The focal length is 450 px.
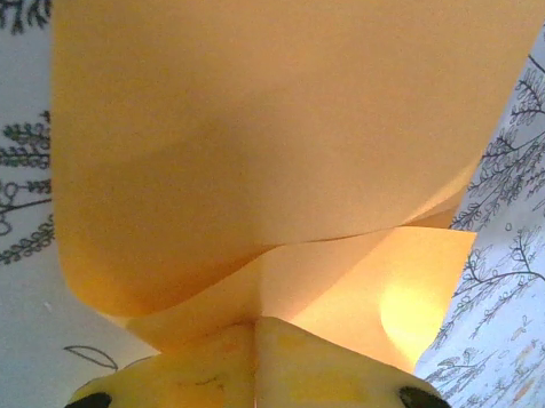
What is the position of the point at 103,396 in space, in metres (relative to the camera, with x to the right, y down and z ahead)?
(-0.024, 0.027, 0.063)

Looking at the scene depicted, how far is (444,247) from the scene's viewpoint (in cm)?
11.5

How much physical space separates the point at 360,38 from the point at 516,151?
0.08 metres

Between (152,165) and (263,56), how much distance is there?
22 millimetres

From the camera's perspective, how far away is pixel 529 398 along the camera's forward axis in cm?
32.8

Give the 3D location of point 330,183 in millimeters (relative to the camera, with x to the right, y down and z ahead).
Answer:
(11, -4, 84)

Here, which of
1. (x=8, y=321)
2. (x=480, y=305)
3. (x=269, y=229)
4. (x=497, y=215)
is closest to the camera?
(x=8, y=321)

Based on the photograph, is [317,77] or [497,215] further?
[497,215]

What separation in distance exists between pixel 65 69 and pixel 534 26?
0.329ft

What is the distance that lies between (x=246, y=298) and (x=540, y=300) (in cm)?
18.9

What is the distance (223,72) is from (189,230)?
2.5 centimetres

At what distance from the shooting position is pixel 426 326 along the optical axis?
0.13 m

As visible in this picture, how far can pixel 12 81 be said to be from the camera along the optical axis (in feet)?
0.15

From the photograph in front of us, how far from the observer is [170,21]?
2.03 inches

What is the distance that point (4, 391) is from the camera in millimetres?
65

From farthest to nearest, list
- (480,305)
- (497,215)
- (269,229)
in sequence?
(480,305)
(497,215)
(269,229)

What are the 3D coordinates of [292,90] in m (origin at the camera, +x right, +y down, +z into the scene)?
(0.003, -0.017, 0.068)

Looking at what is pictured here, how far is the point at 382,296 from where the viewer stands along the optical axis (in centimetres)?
11.5

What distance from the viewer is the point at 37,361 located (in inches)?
2.61

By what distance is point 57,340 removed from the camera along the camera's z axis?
0.07 m

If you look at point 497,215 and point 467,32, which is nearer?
point 467,32

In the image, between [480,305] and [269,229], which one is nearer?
[269,229]
